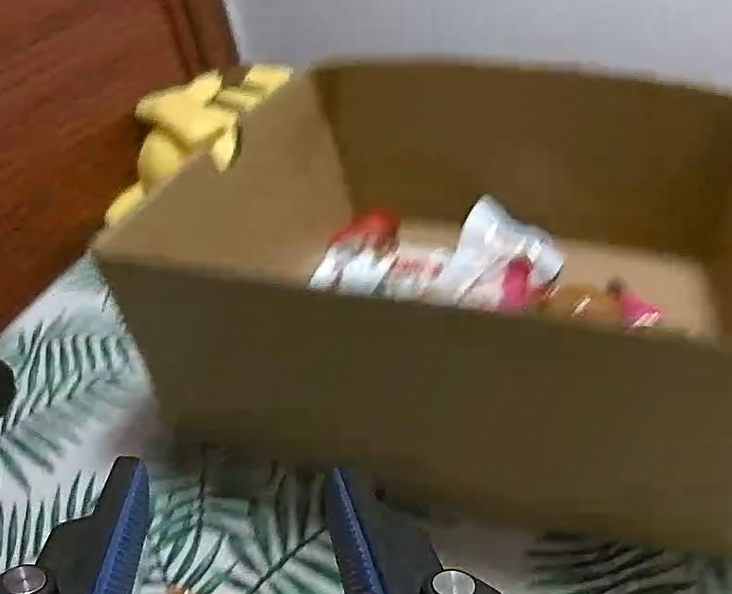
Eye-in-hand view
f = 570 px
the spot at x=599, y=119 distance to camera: 13.1 inches
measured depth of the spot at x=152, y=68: 38.9 inches
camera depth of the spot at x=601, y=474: 7.5 inches
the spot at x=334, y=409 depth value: 8.6 inches
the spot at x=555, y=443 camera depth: 7.4 inches
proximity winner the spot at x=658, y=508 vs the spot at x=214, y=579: the spot at x=658, y=508
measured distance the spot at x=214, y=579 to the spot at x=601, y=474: 6.5 inches
